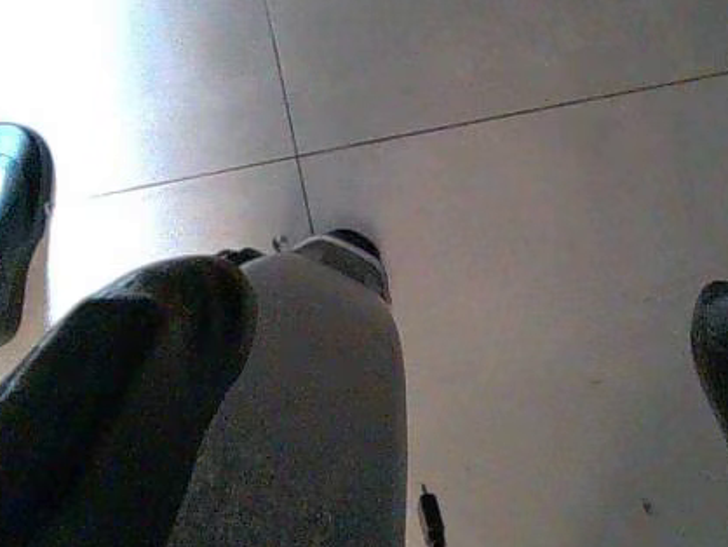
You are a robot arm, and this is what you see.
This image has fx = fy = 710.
How much distance separates the camera from the spot at pixel (x=425, y=248), in inches?

About 24 in.

Say the depth of the spot at pixel (x=512, y=499). (in inches)

Estimated at 25 in.

How far away from the viewer does the spot at pixel (x=619, y=321) sit, in inches?

24 in, roughly.

Out of the spot at pixel (x=580, y=148) and the spot at pixel (x=173, y=448), which one is the farther away?

My answer is the spot at pixel (x=580, y=148).

Camera-to-spot at pixel (x=131, y=115) range, in inches?

The depth is 24 in.

Please compute the straight-line distance between the spot at pixel (x=425, y=248) and the spot at pixel (x=580, y=148). (in inches)

It comes to 6 in.

How far away from the viewer does the spot at pixel (x=502, y=288) sit, in inches?

About 24 in.

